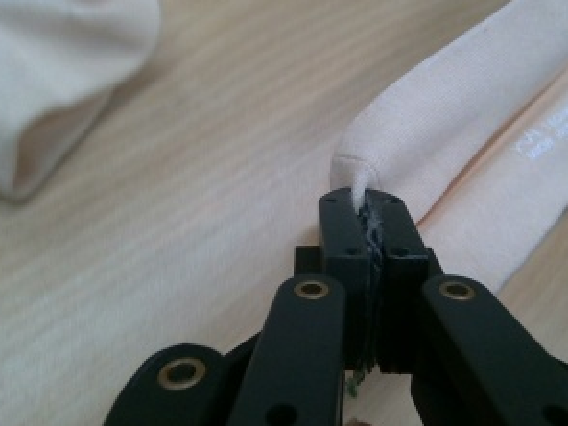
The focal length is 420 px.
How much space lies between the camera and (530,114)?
4.62 inches

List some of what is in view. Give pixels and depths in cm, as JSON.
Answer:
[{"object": "sock", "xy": [507, 114], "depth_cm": 11.7}, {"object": "table", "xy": [200, 181], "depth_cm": 13.7}]

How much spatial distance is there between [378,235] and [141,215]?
0.251ft

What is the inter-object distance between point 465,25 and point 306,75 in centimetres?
9.4

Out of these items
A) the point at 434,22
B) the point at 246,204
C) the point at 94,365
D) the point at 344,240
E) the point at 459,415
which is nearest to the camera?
the point at 459,415

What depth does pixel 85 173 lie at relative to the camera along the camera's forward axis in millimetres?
132

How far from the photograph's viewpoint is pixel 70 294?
0.12 m

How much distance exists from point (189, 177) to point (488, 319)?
0.333ft

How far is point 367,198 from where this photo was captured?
9.9cm

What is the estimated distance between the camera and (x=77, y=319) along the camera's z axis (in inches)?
4.50

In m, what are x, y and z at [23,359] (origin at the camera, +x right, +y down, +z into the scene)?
(-0.065, 0.037, 0.108)

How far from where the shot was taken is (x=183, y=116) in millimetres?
147

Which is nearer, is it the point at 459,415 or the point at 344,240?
the point at 459,415

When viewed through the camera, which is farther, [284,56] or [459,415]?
[284,56]

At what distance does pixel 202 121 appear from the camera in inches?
5.78

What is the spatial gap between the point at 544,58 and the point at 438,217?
6.6cm

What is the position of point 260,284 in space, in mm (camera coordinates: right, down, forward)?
(-7, 22, 126)

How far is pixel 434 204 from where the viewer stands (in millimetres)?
108
